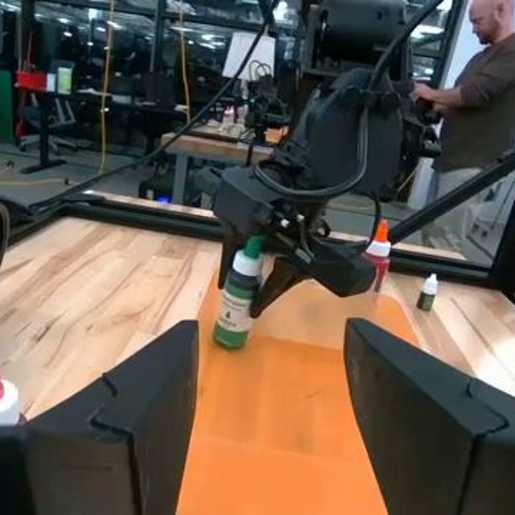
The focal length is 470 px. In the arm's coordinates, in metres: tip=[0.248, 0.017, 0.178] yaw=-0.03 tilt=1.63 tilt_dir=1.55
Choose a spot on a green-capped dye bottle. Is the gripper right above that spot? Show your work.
Green-capped dye bottle: at (236, 298)
Spot straight below the gripper: below the image
Offset right in the image ≈ 0.005 m
Offset up in the image ≈ 0.305 m
Image right, in the arm's axes = (cos(yaw), sin(yaw)) = (cos(-0.03), sin(-0.03)) = (1.000, -0.030)
Image up, in the arm's axes = (-sin(yaw), cos(yaw)) = (0.030, 1.000)
Move = offset right × image right + offset up × image up = 0.005 × (1.000, -0.030) + 0.305 × (0.030, 1.000) = (0.014, 0.305) m
Goal = tip + move = (0.248, 0.017) + (0.014, 0.305) = (0.262, 0.322) m
Length of the move = √(0.014² + 0.305²) = 0.305 m
Lined up (within 0.02 m)? 0.305 ≥ 0.02, so no
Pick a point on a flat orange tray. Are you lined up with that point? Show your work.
Flat orange tray: at (272, 415)
Spot straight below the gripper: below the image
Offset right in the image ≈ 0.044 m
Offset up in the image ≈ 0.227 m
Image right, in the arm's axes = (cos(yaw), sin(yaw)) = (cos(-0.03), sin(-0.03)) = (1.000, -0.030)
Image up, in the arm's axes = (-sin(yaw), cos(yaw)) = (0.030, 1.000)
Move = offset right × image right + offset up × image up = 0.044 × (1.000, -0.030) + 0.227 × (0.030, 1.000) = (0.051, 0.226) m
Goal = tip + move = (0.248, 0.017) + (0.051, 0.226) = (0.299, 0.243) m
Length of the move = √(0.051² + 0.226²) = 0.232 m
Lined up (within 0.02 m)? 0.232 ≥ 0.02, so no
